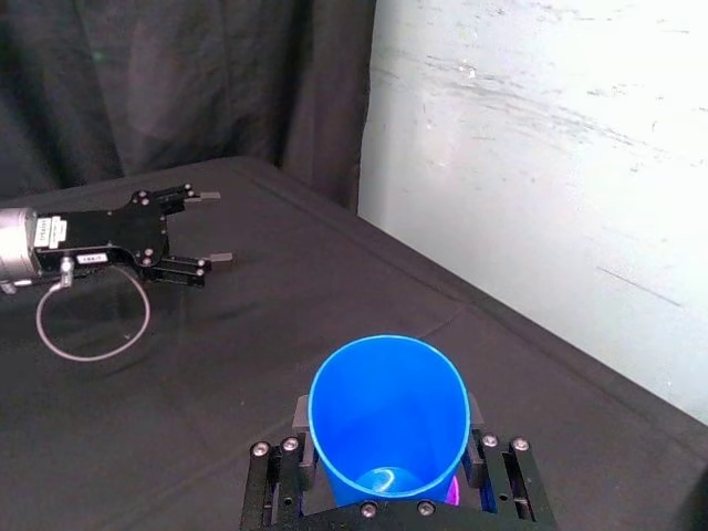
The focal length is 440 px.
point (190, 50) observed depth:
0.693 m
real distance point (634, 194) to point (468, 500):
0.496 m
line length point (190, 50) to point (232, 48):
0.067 m
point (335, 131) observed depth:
0.858 m
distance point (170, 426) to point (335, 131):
0.656 m
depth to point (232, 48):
0.719 m
